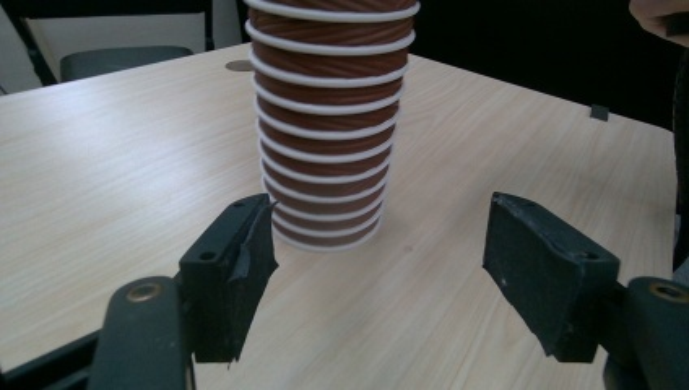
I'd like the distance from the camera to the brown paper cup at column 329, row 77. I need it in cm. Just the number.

16.3

